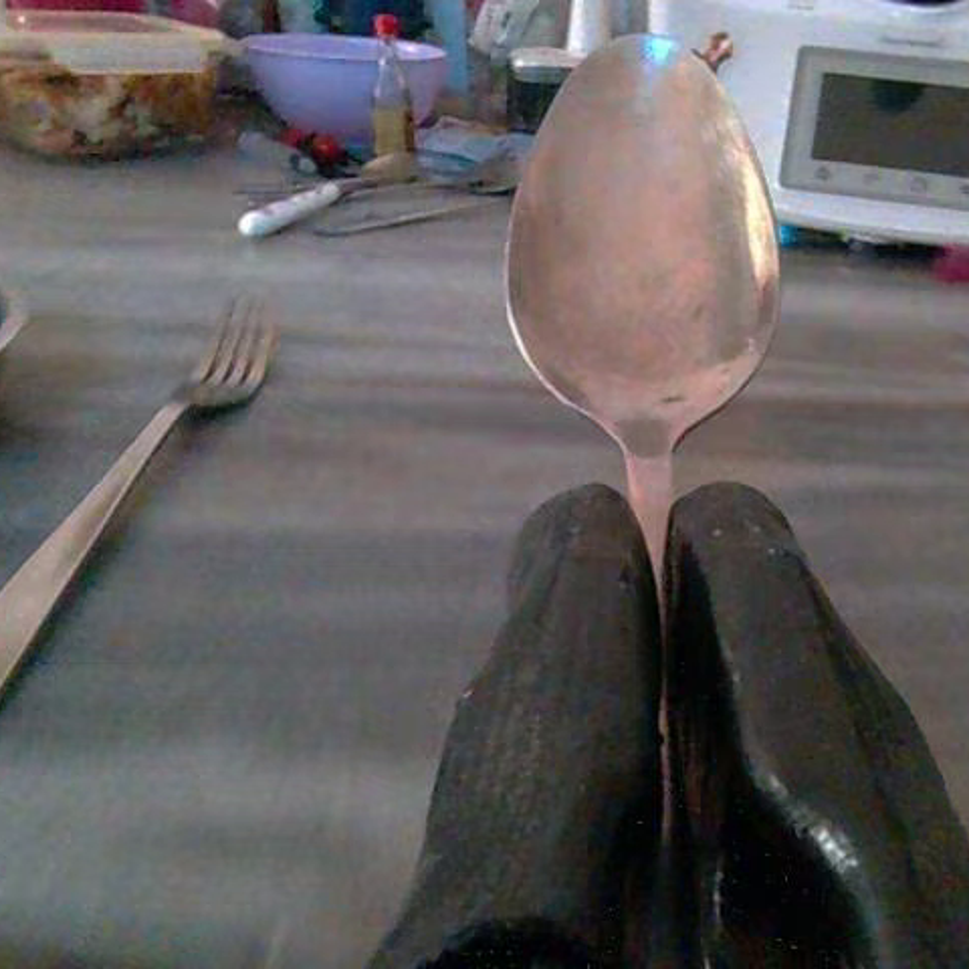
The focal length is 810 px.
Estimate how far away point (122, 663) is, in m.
0.158
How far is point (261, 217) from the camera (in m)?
0.395
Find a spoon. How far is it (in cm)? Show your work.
Location: (642, 261)
Endpoints: (509, 307), (778, 307)
Span in the image = 778 − 509 = 269 px
Actual span ≈ 4.2 cm
Distance from the camera = focal length × actual span / span in the image = 810 × 4.2 / 269 = 12.6 cm
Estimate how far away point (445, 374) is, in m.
0.277
